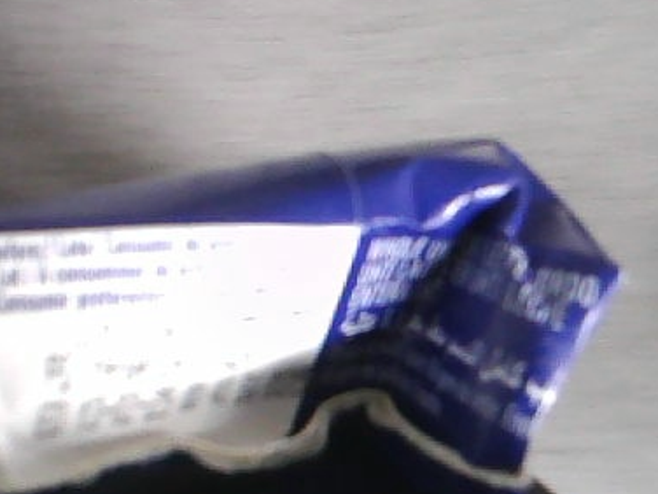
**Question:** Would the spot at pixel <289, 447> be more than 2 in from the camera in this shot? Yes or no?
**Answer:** Yes.

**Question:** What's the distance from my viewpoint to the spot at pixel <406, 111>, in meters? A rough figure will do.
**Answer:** 0.32 m.

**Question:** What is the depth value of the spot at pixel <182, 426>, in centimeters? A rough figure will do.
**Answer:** 8 cm.

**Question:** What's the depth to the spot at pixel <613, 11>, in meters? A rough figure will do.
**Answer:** 0.35 m.

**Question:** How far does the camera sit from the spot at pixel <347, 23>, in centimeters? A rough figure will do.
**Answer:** 32 cm.

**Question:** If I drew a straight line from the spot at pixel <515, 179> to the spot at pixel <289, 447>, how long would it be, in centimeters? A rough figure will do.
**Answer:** 3 cm.

